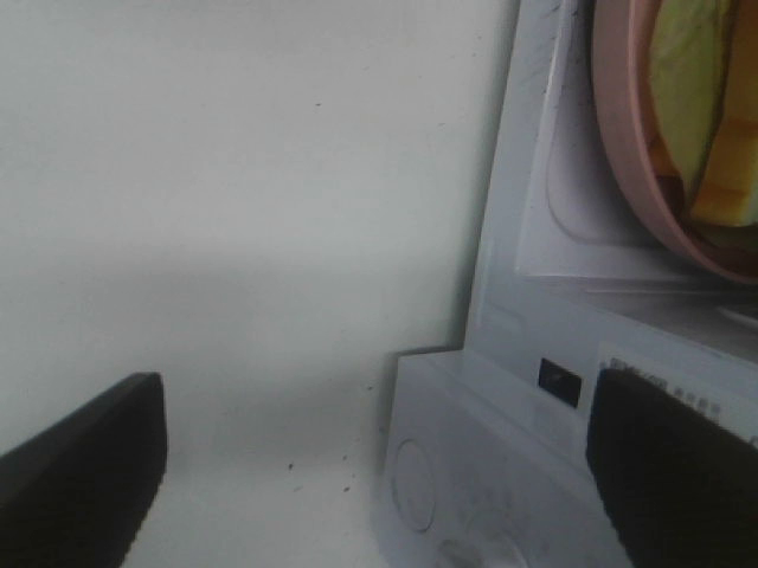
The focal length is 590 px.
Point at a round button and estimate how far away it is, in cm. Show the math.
Location: (415, 496)
Endpoints: (413, 440), (413, 529)
Span in the image = 529 - 440 = 89 px
Physical span ≈ 3.7 cm
Distance from the camera = focal length · physical span / span in the image = 590 · 3.7 / 89 = 24.5 cm
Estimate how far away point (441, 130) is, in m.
0.278
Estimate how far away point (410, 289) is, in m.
0.287
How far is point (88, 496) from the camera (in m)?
0.089
